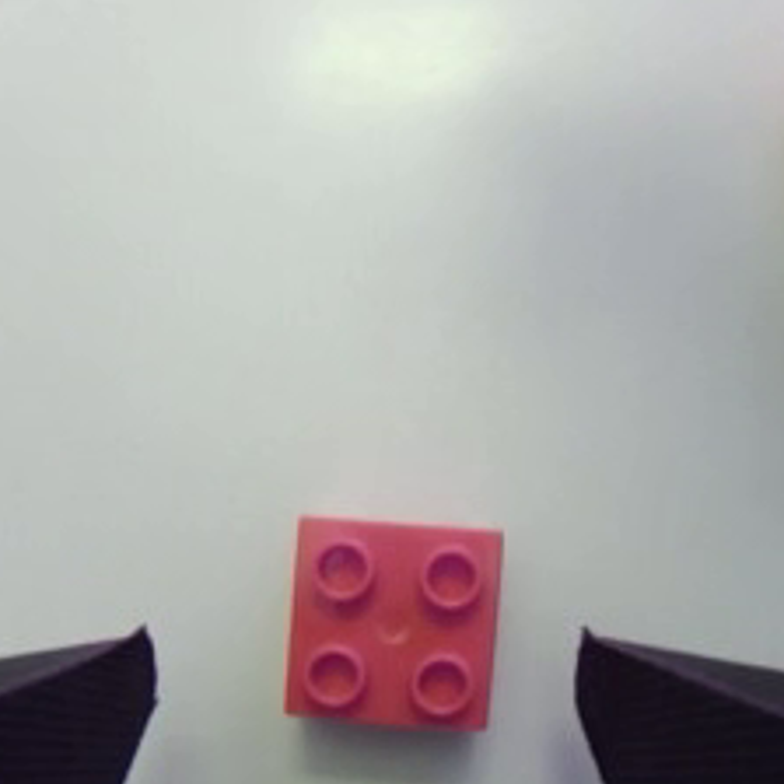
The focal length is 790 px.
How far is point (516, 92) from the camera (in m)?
0.148
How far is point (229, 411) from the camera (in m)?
0.143
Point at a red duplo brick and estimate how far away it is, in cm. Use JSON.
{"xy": [397, 621], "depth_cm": 11.7}
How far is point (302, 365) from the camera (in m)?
0.143
